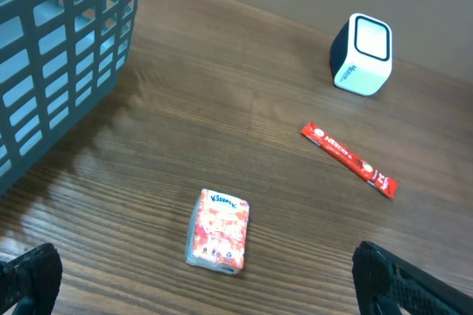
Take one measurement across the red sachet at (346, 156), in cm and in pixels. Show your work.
True size ≈ 15.4 cm
Edge pixels: (305, 127), (395, 191)
Size in pixels = √((395 - 305)² + (191 - 127)²) = 110 px
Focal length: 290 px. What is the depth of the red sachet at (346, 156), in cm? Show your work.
Depth = focal length × true size / size in pixels = 290 × 15.4 / 110 = 40.6 cm
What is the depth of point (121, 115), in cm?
35.3
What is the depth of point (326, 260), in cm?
32.0
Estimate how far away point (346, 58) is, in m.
0.481
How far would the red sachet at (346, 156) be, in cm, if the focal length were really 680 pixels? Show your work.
Depth = focal length × true size / size in pixels = 680 × 15.4 / 110 = 95.2 cm
